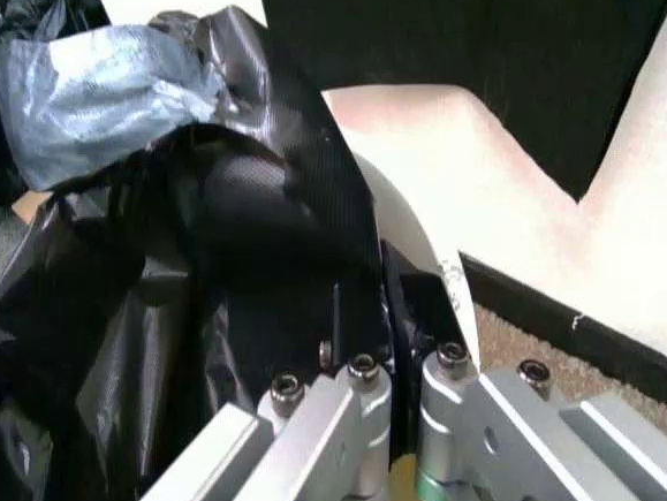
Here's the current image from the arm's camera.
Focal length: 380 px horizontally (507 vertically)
Operator: Which lies at a shorter distance from the camera: the spot at (627, 59) or the spot at (591, 338)?
A: the spot at (627, 59)
B: the spot at (591, 338)
Robot: A: the spot at (627, 59)
Operator: Give me the depth of the spot at (461, 65).
A: 0.166 m
B: 0.317 m
Robot: B: 0.317 m
Operator: Depth to the spot at (411, 28), please.
A: 0.314 m
B: 0.086 m
C: 0.164 m
Robot: A: 0.314 m
Operator: How far is the spot at (638, 369) from me, looking through this camera?
A: 0.602 m
B: 0.370 m
Robot: B: 0.370 m
Operator: Can you tell how far the spot at (513, 343) is from the camera?
A: 0.888 m
B: 1.852 m
C: 0.204 m
D: 0.425 m
Robot: D: 0.425 m
Operator: Tell me the distance between the camera and the spot at (444, 182).
A: 0.744 m
B: 0.415 m
C: 0.232 m
D: 1.333 m
Robot: B: 0.415 m
